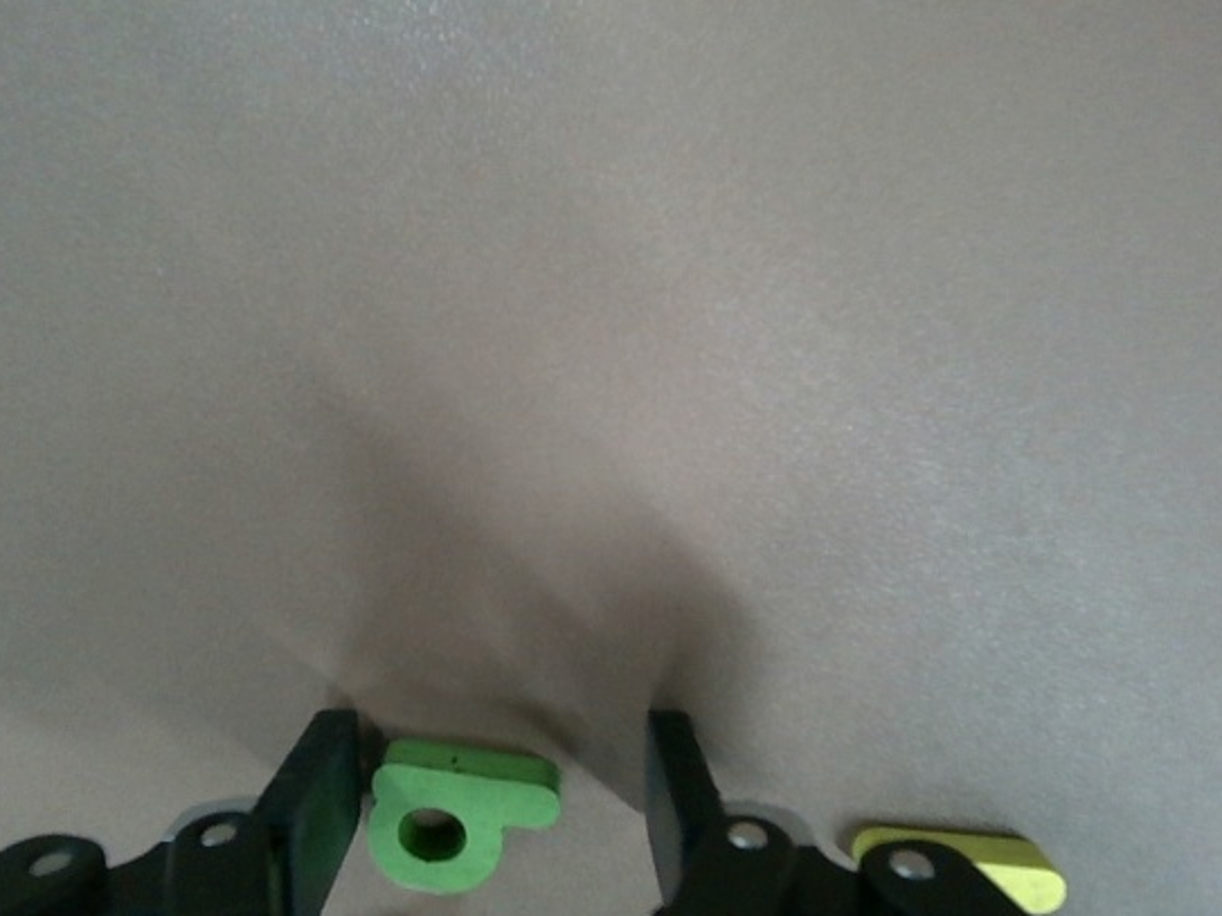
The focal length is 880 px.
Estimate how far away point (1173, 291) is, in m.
0.14
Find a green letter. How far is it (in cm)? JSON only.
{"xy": [457, 813], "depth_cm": 14.9}
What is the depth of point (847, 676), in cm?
14.9
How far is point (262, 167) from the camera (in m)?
0.14
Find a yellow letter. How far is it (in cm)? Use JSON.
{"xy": [1031, 885], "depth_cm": 14.6}
